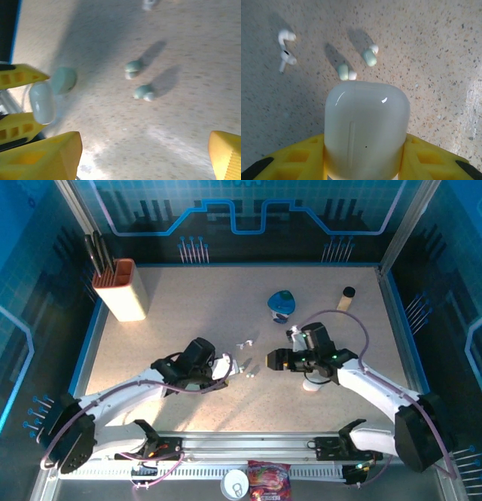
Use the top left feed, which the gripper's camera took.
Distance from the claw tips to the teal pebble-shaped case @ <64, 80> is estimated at twenty-five centimetres.
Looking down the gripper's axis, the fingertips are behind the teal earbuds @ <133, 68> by fourteen centimetres.
